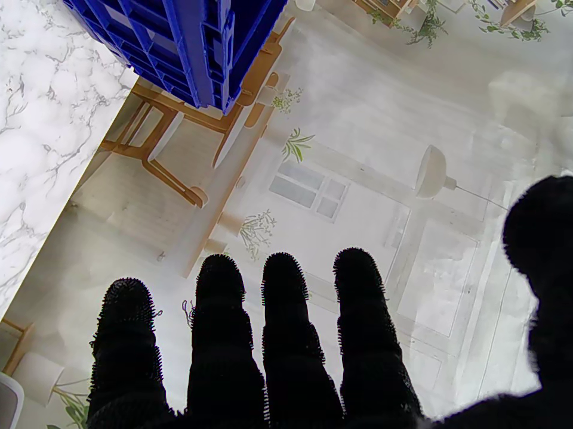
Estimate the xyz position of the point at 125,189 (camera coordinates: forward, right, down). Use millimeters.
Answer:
(655, -316, -50)

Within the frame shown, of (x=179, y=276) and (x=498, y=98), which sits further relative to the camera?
(x=498, y=98)

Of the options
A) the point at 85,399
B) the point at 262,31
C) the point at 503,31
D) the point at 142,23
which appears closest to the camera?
the point at 142,23

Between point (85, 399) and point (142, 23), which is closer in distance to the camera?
point (142, 23)

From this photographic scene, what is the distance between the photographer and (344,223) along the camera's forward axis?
671 mm

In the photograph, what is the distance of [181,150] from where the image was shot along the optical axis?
0.696 metres

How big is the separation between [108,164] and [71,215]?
12.6cm

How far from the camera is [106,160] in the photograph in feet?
2.174

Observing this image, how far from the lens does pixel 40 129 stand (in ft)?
1.073

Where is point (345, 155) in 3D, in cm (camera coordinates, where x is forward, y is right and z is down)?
(71.0, 12.9, -13.0)

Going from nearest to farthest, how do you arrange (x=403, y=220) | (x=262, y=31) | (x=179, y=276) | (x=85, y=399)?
(x=262, y=31) < (x=85, y=399) < (x=179, y=276) < (x=403, y=220)

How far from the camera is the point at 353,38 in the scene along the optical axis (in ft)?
2.656

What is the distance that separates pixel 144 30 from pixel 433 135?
0.709m

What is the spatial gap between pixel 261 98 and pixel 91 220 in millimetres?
422

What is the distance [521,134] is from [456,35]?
323 millimetres

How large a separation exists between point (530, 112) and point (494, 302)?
0.528m

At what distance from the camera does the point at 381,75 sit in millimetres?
794

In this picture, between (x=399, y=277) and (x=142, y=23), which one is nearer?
(x=142, y=23)

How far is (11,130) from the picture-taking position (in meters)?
0.292

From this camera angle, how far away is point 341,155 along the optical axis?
70.8 cm

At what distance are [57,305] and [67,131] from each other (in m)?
0.313

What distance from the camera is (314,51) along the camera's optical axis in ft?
2.538

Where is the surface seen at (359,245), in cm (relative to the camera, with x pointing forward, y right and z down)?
(66.3, 15.1, 6.4)
